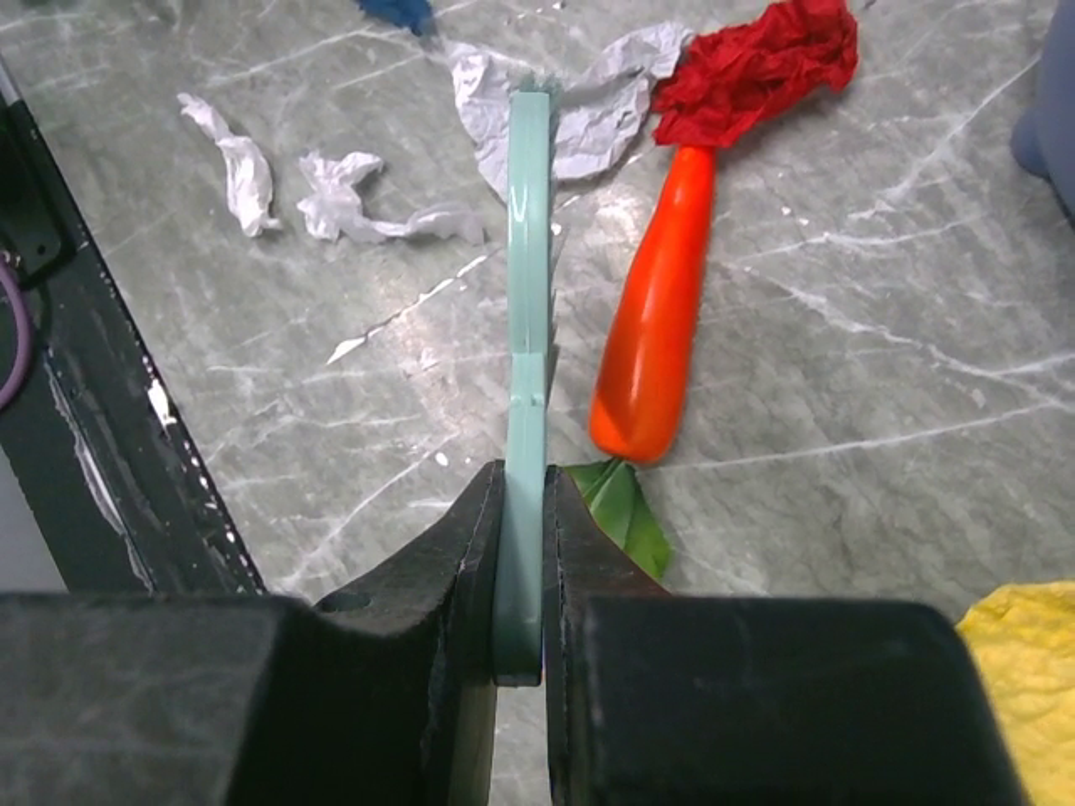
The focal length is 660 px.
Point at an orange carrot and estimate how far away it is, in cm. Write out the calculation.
Pixel: (640, 393)
Endpoints: (626, 459), (689, 146)
Span in pixels = √((689 - 626)² + (459 - 146)²) = 319 px
Real span ≈ 15.9 cm
Depth = focal length × real span / span in pixels = 660 × 15.9 / 319 = 32.9 cm
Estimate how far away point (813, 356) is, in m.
0.335
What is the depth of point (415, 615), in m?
0.066
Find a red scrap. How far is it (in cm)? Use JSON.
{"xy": [744, 74], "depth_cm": 32.0}
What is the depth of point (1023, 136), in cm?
31.3
